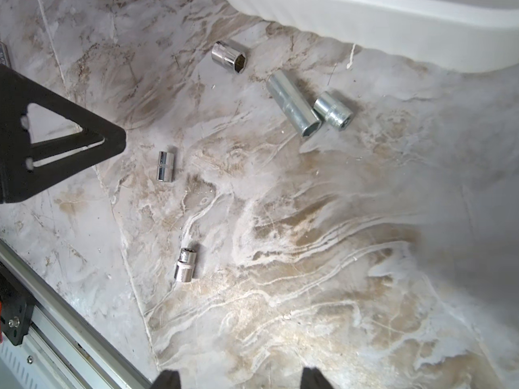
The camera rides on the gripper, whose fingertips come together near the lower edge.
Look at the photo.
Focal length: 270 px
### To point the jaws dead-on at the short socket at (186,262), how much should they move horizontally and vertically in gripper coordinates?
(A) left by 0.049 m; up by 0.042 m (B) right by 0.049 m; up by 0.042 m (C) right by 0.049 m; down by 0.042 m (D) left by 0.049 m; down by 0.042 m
(D) left by 0.049 m; down by 0.042 m

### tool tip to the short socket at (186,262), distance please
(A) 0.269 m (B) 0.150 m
(B) 0.150 m

